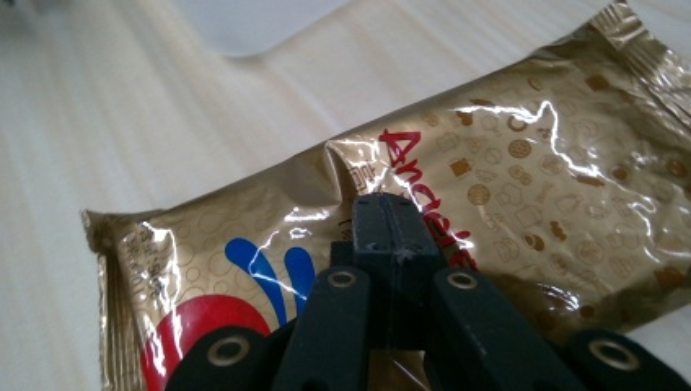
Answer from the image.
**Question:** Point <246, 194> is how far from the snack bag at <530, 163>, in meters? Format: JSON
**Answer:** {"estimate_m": 0.083}

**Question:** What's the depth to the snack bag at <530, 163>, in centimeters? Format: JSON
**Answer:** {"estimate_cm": 9.9}

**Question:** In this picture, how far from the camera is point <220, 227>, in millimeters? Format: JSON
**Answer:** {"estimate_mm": 101}

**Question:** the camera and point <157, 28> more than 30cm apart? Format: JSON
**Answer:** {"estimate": false}

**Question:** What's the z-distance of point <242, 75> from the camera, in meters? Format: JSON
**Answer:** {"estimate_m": 0.162}

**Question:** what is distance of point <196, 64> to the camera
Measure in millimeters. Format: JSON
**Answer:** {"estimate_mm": 168}

